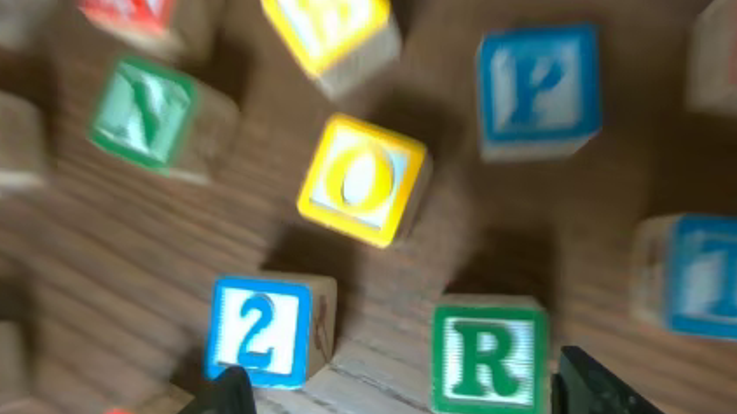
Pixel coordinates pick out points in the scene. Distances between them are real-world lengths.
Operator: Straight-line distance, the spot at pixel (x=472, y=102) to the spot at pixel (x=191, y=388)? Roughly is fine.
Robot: Roughly 14 cm
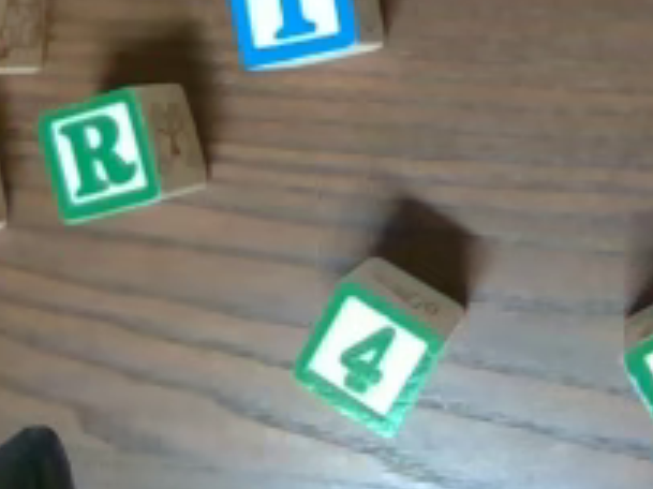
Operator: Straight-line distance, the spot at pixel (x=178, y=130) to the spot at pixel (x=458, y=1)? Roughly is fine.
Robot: Roughly 8 cm
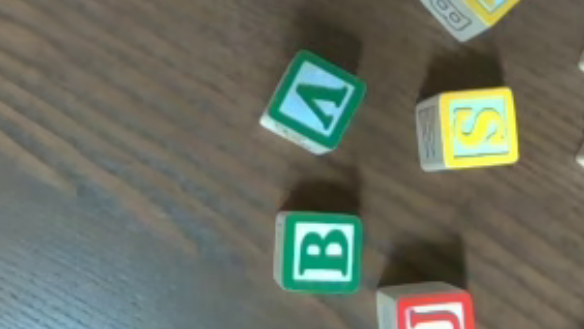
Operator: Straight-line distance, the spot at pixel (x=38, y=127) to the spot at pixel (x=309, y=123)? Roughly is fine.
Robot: Roughly 12 cm
